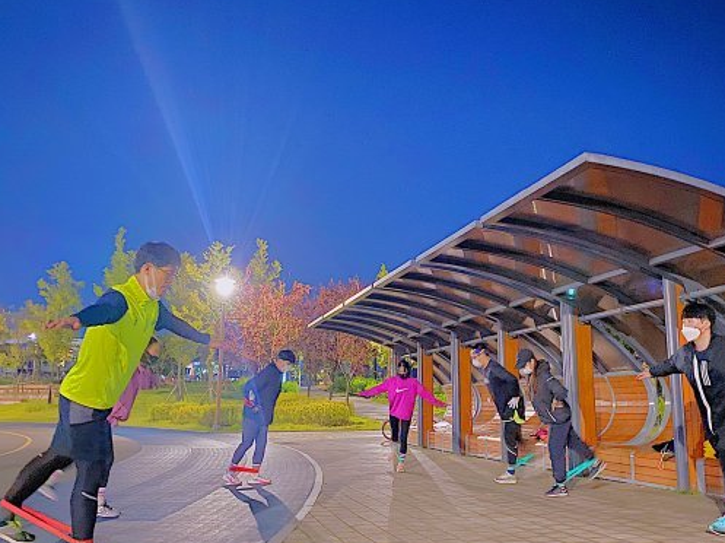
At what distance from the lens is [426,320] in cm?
1673

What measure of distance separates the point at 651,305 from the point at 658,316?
40cm

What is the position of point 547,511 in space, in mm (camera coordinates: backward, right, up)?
(-8042, 1977, -2561)

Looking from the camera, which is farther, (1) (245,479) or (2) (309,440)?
(2) (309,440)

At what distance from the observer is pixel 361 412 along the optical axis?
141 feet

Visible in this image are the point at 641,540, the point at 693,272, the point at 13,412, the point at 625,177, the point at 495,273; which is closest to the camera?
the point at 641,540

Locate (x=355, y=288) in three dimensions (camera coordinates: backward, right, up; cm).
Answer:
(-6217, -57, -137)

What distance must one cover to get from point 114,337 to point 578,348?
26.2 feet

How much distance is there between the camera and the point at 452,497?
9.46 m

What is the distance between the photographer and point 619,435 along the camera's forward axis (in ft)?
38.9

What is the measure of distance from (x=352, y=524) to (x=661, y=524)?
2.91 metres

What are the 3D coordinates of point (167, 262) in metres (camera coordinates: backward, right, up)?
(-5.79, -1.46, 0.07)

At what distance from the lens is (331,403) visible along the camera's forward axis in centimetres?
3388

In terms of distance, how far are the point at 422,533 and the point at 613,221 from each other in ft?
13.8

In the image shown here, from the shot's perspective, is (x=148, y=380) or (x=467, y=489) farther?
(x=467, y=489)

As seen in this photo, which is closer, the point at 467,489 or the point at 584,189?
the point at 584,189

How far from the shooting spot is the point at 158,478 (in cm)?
1267

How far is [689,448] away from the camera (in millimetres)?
9024

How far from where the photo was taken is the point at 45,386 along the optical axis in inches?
2269

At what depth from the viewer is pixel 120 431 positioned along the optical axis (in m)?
30.3

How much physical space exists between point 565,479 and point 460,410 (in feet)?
23.0

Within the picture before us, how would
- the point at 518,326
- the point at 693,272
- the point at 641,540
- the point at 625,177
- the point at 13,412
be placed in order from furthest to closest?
1. the point at 13,412
2. the point at 518,326
3. the point at 693,272
4. the point at 625,177
5. the point at 641,540

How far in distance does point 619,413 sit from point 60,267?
154 ft
